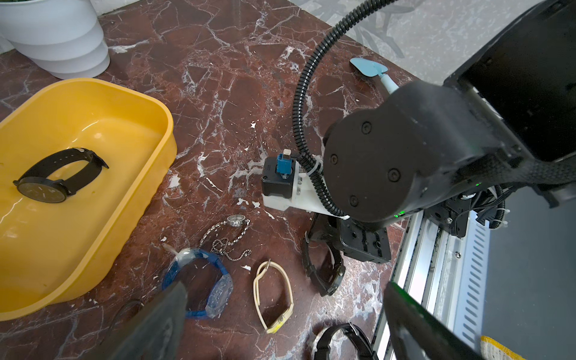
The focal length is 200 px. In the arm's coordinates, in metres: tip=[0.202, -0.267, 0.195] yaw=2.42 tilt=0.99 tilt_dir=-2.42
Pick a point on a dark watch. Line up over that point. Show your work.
Dark watch: at (324, 268)
Where the gripper would land: (260, 297)
Gap right in the image ~ 0.087 m
Gap up in the image ~ 0.033 m
Image right, in the arm's axes = (cos(yaw), sin(yaw)) = (cos(2.42), sin(2.42)) = (-0.751, 0.661)
Image up, in the arm's axes = (-sin(yaw), cos(yaw)) = (-0.661, -0.751)
Move = gap right * image right + gap up * image up = 0.087 * (-0.751, 0.661) + 0.033 * (-0.661, -0.751) = (-0.087, 0.033) m
Target = tip + move = (0.202, -0.267) + (-0.087, 0.033) = (0.115, -0.234) m
Distance to move = sqrt((-0.087)**2 + 0.033**2) = 0.093 m
Lined up already (within 0.02 m)? 0.093 >= 0.02, so no
